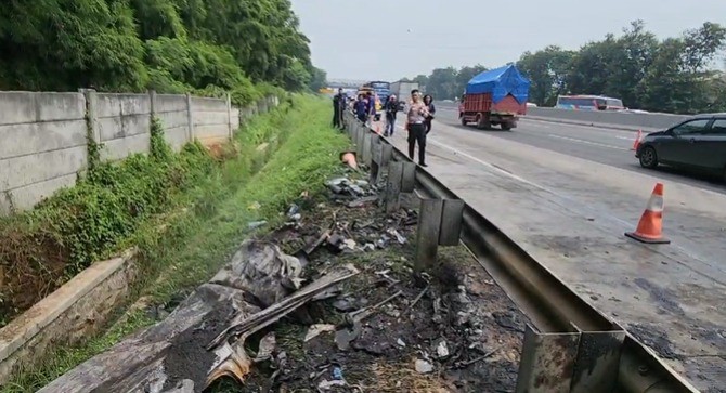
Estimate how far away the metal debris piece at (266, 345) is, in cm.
337.3
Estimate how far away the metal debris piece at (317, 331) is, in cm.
352.3
